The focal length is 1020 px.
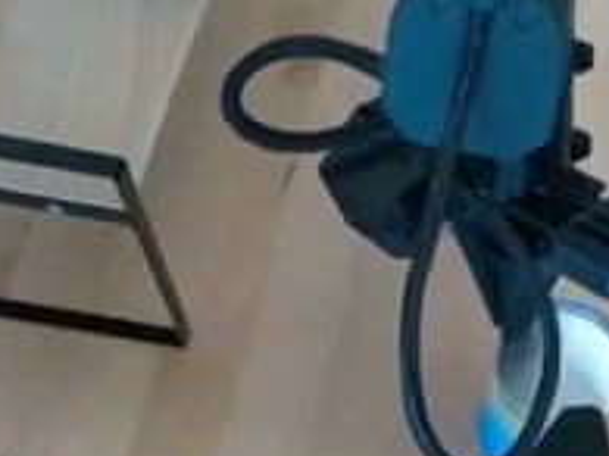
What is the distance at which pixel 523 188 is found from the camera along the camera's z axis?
40.3cm

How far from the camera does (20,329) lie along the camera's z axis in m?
0.61

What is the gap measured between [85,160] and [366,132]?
0.386 feet

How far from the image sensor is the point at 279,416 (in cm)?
57.3

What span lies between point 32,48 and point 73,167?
0.327 feet

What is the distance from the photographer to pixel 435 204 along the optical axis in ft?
1.16

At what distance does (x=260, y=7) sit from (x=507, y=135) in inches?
16.19

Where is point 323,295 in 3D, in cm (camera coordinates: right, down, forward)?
(1.4, 4.0, 60.8)

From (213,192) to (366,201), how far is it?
0.26 meters

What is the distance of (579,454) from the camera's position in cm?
8.6

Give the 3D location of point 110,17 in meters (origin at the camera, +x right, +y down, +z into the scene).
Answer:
(-0.090, -0.102, 0.526)

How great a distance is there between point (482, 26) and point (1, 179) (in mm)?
237

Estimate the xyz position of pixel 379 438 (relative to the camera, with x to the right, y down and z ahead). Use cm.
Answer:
(4.3, 11.7, 56.2)

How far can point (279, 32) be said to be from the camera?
2.324ft

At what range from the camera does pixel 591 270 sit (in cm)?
38.0

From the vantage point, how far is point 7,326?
0.61m

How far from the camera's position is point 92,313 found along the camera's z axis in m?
0.61
